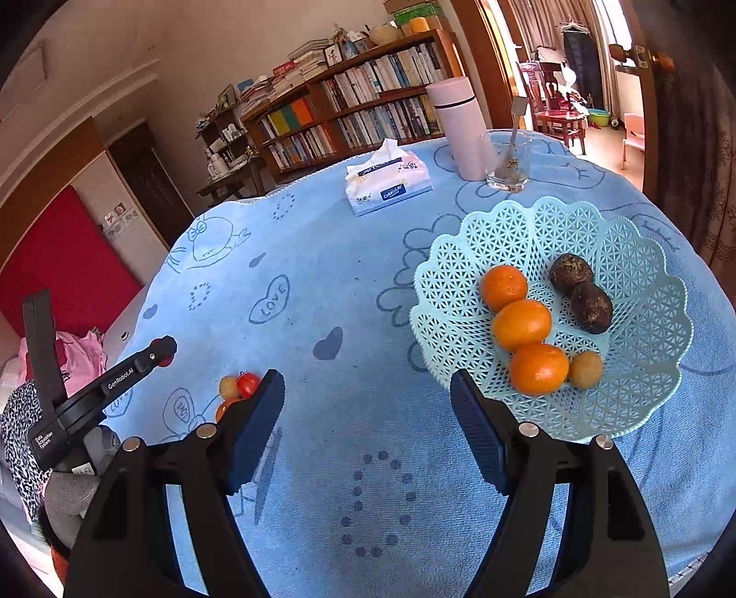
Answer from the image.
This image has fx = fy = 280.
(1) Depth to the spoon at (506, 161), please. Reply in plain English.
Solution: Depth: 31.7 centimetres.
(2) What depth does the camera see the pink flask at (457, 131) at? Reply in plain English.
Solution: The depth is 33.2 centimetres.
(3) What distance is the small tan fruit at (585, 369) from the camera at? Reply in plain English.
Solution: Roughly 13.9 centimetres.
